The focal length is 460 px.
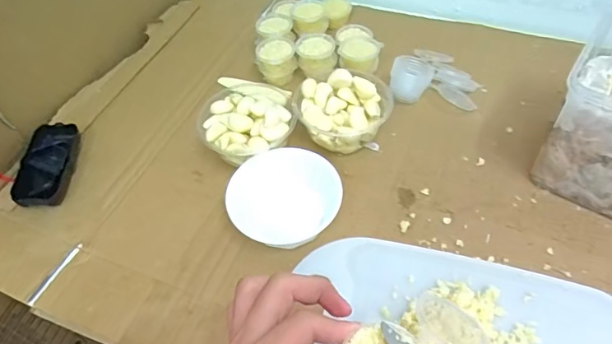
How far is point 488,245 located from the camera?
448 millimetres

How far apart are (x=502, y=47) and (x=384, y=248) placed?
34.9 cm

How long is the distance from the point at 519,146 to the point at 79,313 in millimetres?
491

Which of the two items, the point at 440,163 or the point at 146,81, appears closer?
the point at 440,163

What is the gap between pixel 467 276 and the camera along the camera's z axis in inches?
16.69

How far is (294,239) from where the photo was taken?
0.433 metres

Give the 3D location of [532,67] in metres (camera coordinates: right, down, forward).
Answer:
(0.290, -0.134, 0.584)

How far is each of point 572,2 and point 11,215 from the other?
2.403 feet

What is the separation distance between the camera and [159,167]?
21.30 inches

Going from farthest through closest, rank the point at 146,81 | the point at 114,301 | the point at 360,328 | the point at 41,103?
the point at 146,81 > the point at 41,103 > the point at 114,301 > the point at 360,328

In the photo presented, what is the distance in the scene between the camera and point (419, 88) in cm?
56.8

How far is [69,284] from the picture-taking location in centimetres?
45.2

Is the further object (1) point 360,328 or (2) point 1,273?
(2) point 1,273

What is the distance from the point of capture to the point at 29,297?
0.450 meters

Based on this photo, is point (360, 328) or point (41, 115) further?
point (41, 115)

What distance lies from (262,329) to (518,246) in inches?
11.57

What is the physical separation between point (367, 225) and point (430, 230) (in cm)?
6.4

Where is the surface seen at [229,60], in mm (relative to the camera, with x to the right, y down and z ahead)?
(-112, -162, 664)

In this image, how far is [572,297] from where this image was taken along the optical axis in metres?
0.405

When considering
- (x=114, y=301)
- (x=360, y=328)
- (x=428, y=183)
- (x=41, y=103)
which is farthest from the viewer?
(x=41, y=103)

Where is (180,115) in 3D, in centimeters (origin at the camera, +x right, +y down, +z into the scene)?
(-16.2, -7.3, 59.0)

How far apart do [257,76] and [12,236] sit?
35.0 cm

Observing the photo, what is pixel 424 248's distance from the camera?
1.465 feet
